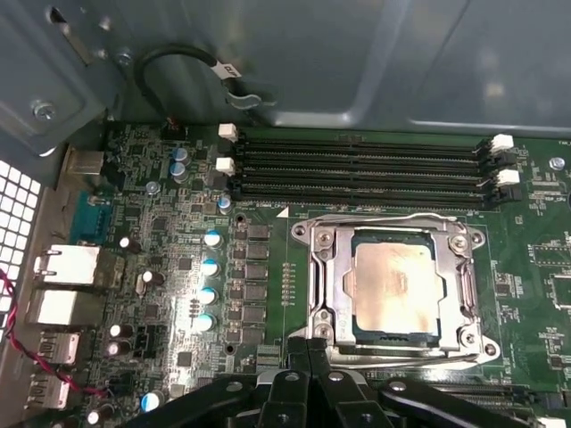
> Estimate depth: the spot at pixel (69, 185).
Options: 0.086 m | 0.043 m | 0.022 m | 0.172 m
0.172 m
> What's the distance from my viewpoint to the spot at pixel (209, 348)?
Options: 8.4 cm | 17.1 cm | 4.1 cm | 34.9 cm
17.1 cm
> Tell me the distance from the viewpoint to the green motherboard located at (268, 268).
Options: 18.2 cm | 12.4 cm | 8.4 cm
18.2 cm
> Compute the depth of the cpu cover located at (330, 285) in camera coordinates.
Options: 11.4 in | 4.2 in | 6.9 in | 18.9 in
6.9 in
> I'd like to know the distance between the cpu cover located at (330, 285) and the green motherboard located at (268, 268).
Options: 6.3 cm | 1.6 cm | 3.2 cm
3.2 cm
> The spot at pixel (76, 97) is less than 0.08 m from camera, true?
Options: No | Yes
No
